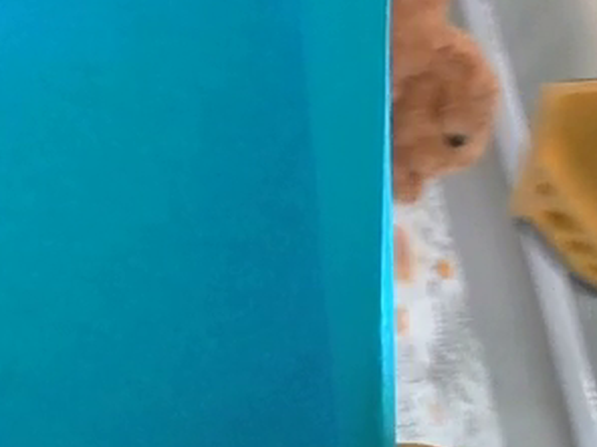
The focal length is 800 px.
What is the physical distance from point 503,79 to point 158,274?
2.368ft

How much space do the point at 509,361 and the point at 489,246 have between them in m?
0.116

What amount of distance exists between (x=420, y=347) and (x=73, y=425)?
502 millimetres

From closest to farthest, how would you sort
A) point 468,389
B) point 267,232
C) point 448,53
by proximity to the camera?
point 267,232
point 448,53
point 468,389

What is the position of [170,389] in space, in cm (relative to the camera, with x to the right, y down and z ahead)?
(-1.8, 2.3, 11.5)

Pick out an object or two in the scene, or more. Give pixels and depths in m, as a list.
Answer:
- paper plane (19, 111): 0.116 m

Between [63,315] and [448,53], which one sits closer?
[63,315]

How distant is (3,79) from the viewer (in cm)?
11.6

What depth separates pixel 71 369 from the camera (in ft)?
0.382

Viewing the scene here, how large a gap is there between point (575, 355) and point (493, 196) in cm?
17.9

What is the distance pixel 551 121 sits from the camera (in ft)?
0.522

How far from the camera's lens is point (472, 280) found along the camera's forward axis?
2.415 feet

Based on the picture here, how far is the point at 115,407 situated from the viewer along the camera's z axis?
0.381 feet

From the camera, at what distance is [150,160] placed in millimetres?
111

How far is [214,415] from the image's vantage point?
0.376ft

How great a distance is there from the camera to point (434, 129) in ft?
1.852

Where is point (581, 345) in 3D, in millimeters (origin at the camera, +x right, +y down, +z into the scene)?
(283, 122, 780)

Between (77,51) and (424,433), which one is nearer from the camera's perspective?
(77,51)
